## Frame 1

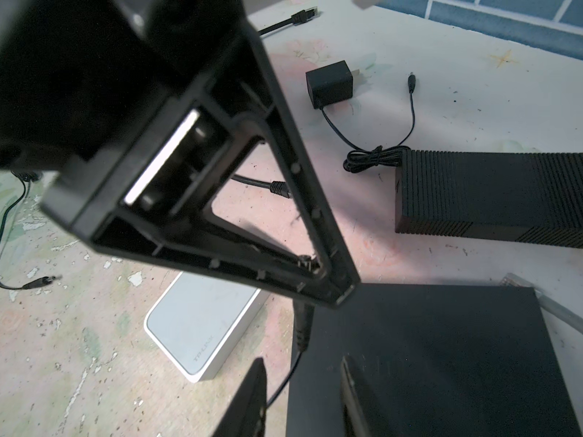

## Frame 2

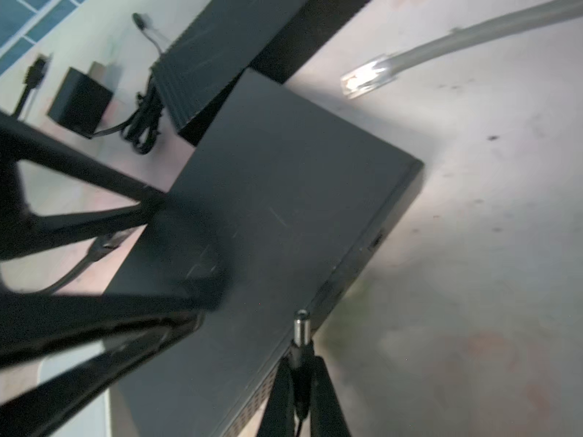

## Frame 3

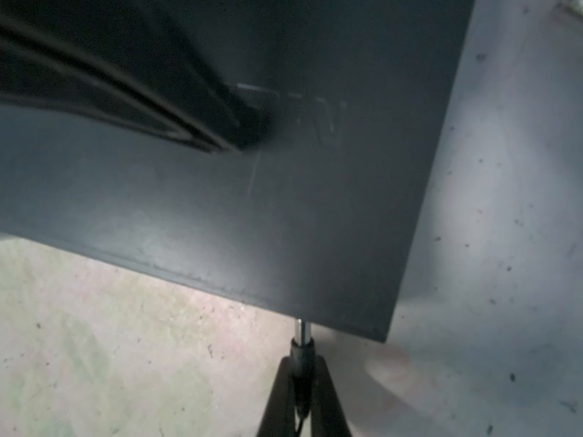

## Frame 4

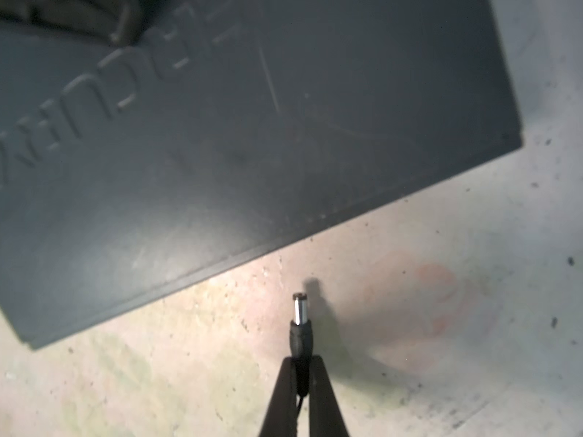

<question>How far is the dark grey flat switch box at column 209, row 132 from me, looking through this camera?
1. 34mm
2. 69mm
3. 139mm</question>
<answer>2. 69mm</answer>
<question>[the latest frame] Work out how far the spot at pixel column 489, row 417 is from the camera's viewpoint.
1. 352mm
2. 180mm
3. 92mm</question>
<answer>3. 92mm</answer>
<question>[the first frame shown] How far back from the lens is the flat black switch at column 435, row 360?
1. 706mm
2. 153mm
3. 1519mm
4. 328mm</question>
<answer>2. 153mm</answer>
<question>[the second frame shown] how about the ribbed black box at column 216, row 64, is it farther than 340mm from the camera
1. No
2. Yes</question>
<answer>1. No</answer>
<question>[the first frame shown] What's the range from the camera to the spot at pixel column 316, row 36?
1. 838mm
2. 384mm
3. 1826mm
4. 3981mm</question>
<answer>2. 384mm</answer>
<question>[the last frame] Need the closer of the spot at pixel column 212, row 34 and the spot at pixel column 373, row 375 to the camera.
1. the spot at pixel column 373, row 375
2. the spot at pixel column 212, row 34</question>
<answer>2. the spot at pixel column 212, row 34</answer>
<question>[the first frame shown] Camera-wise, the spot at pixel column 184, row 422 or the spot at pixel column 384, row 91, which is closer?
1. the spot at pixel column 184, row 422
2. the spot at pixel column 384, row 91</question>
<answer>1. the spot at pixel column 184, row 422</answer>
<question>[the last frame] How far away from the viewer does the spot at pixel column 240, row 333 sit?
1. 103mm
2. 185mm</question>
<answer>1. 103mm</answer>
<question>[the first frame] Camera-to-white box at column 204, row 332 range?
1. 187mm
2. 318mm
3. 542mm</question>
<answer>1. 187mm</answer>
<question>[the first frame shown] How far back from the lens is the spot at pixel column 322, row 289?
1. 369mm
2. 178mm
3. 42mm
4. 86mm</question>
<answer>4. 86mm</answer>
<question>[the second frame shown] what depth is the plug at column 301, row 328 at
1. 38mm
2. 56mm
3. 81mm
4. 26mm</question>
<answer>3. 81mm</answer>
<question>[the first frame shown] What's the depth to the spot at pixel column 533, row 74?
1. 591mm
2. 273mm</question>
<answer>2. 273mm</answer>
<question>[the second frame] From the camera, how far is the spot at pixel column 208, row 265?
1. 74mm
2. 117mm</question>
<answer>2. 117mm</answer>
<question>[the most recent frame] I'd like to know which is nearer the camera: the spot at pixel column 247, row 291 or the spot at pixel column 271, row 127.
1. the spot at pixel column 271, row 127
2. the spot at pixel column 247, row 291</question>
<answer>1. the spot at pixel column 271, row 127</answer>
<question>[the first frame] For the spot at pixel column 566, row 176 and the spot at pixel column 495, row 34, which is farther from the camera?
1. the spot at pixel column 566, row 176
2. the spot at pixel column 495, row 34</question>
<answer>2. the spot at pixel column 495, row 34</answer>
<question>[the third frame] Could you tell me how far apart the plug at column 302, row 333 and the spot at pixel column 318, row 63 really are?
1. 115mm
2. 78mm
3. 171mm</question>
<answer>2. 78mm</answer>
